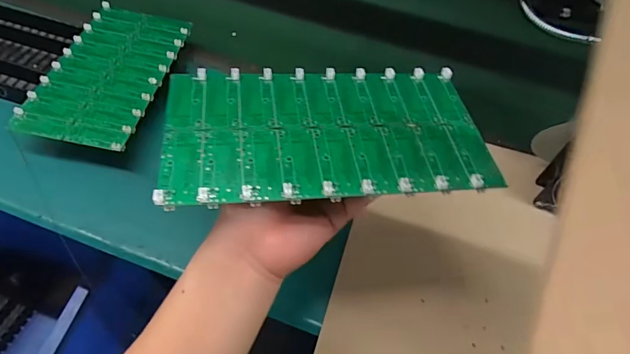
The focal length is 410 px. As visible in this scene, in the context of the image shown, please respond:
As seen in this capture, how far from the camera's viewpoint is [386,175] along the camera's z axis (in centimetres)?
29.8

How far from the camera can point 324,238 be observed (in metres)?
0.32

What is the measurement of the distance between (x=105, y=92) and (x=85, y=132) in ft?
0.21

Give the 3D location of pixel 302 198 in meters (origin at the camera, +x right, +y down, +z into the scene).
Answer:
(-0.008, 0.014, 0.279)

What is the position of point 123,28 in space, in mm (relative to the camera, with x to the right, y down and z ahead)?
(-270, -209, 573)

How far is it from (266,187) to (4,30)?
0.56 metres

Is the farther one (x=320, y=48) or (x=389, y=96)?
(x=320, y=48)

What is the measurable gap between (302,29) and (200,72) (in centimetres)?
37.5

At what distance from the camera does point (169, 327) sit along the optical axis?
28.9 centimetres

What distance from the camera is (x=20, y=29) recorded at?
593 millimetres

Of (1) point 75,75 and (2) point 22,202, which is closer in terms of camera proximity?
(2) point 22,202

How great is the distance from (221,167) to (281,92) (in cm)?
9.3

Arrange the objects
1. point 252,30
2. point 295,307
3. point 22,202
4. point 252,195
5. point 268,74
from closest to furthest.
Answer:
point 252,195, point 268,74, point 295,307, point 22,202, point 252,30

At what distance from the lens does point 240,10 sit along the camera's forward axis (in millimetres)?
664

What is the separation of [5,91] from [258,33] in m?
0.36

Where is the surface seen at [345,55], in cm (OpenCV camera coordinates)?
(5.1, -20.1, 67.5)

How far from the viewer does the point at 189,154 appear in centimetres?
29.1

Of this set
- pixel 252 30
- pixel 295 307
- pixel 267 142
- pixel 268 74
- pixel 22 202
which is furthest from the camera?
pixel 252 30

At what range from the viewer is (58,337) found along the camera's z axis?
517 millimetres

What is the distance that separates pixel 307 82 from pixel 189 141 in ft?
0.39

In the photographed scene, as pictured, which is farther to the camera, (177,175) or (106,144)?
(106,144)

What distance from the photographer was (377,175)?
29.7cm

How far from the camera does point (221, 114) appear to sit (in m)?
0.32
